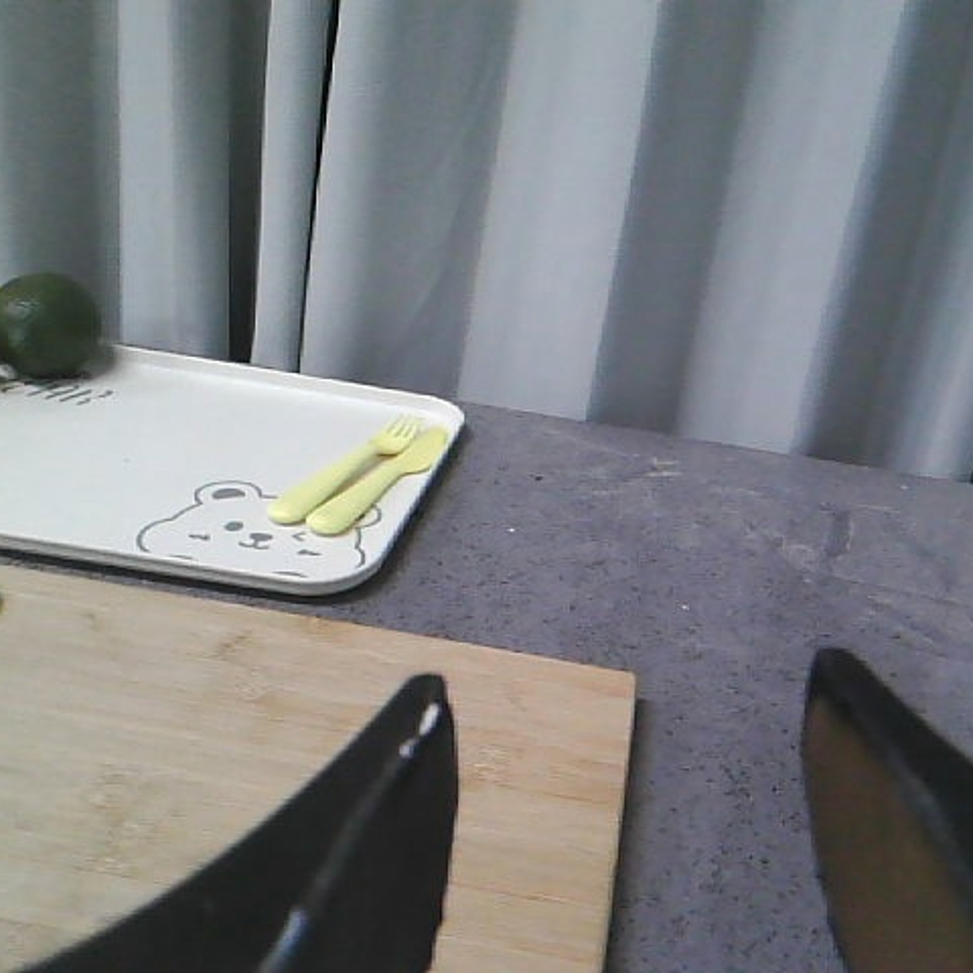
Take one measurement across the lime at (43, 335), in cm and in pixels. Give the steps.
True size ≈ 7.0 cm
Edge pixels: (43, 272), (43, 378)
Size in the image = 378 − 272 = 106 px
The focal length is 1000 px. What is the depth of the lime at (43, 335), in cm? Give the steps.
Depth = focal length × true size ÷ size in the image = 1000 × 7.0 ÷ 106 = 66.0 cm
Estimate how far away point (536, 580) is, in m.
0.54
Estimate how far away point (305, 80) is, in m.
0.69
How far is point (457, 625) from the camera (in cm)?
49.3
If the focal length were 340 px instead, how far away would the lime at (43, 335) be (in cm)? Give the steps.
Depth = focal length × true size ÷ size in the image = 340 × 7.0 ÷ 106 = 22.5 cm
